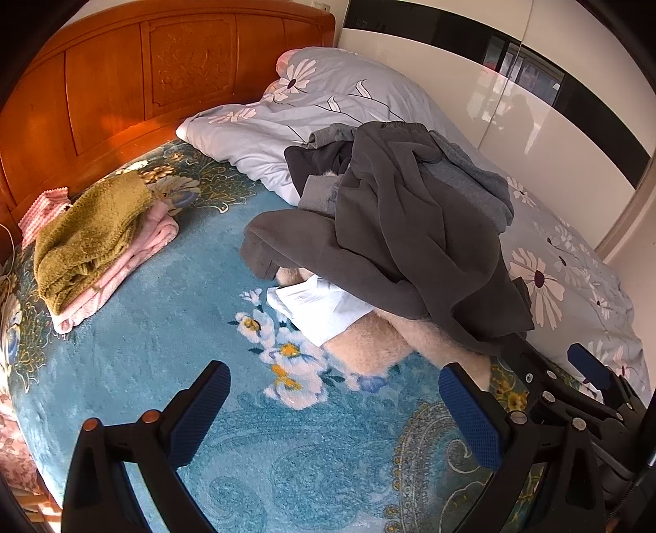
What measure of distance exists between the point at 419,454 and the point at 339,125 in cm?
59.4

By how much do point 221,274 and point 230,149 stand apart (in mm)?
366

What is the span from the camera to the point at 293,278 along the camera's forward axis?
0.366 m

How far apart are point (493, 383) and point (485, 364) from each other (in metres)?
0.066

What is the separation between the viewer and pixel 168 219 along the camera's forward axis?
14.70 inches

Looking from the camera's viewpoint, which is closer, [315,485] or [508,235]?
[315,485]

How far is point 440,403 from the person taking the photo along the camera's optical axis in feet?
0.990

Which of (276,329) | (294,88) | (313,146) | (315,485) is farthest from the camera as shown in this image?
(294,88)

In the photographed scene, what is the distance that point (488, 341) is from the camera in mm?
300

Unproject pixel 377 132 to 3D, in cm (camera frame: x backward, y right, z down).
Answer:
(-35.5, 7.5, -25.7)

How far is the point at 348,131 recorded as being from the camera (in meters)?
0.452

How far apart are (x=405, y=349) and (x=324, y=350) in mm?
108

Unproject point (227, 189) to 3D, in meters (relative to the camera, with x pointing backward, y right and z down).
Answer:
(-0.512, -0.241, -0.226)

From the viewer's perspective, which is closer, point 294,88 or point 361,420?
point 361,420

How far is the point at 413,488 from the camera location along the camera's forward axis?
0.224m

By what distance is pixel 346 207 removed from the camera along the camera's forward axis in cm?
32.7

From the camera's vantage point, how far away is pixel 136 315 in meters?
0.297

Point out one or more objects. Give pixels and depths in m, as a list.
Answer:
- teal floral blanket (163,348): 0.282 m
